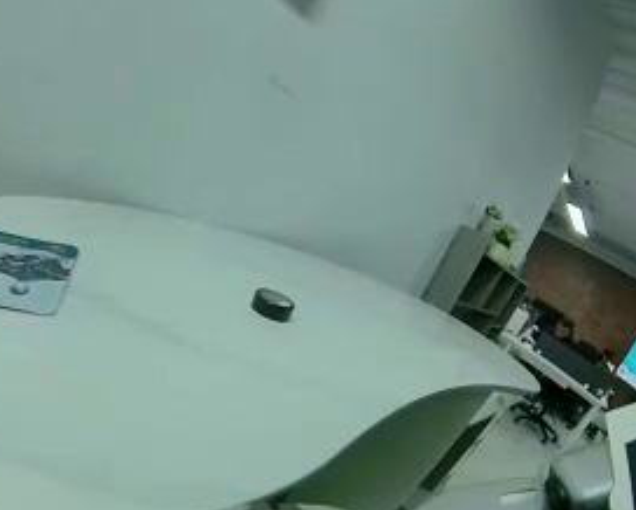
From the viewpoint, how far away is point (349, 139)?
856 mm

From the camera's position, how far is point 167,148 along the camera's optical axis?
60.2cm

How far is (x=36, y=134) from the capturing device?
45.2 centimetres

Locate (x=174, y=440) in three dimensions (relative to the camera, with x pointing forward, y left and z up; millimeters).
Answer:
(159, 75, -97)

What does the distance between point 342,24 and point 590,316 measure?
5.16m

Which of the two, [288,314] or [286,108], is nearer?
[288,314]

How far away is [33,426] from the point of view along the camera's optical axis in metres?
0.12

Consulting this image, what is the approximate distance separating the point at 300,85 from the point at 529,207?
4.843 feet

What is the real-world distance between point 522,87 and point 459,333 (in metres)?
1.02

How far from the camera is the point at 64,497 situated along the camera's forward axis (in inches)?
3.86

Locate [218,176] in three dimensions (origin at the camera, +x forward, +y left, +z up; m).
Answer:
(0.685, 0.191, 0.159)

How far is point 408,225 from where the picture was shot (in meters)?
1.13

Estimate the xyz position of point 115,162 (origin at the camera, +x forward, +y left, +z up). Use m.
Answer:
(0.552, 0.338, 0.172)

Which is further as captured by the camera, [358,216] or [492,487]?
[358,216]

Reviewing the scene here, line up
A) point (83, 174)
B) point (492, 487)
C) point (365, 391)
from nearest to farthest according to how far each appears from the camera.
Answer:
point (492, 487)
point (365, 391)
point (83, 174)

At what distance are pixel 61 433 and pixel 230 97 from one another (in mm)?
641

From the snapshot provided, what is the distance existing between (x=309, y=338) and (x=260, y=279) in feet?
0.51

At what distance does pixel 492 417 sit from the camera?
5.153 feet

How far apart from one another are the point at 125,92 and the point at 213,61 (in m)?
0.17

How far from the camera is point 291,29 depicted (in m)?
0.66

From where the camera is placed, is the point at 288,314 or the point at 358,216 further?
the point at 358,216

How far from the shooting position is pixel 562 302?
445.3cm

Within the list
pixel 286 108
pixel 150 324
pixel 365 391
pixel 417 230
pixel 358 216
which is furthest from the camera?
pixel 417 230
